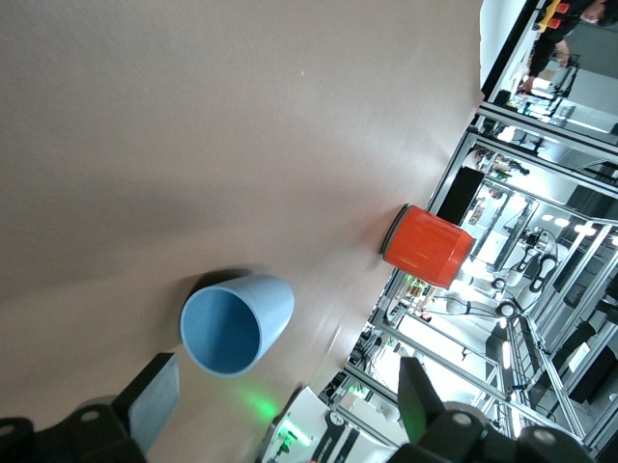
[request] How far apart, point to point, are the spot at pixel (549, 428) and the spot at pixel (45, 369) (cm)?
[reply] about 25.6 cm
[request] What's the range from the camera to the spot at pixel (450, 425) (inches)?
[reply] about 4.1 in
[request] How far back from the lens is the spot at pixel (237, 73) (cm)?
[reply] about 24.6 cm
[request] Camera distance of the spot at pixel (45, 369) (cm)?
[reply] about 22.2 cm
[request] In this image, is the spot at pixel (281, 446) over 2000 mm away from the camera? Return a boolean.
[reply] false
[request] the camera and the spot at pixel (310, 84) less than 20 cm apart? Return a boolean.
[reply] false
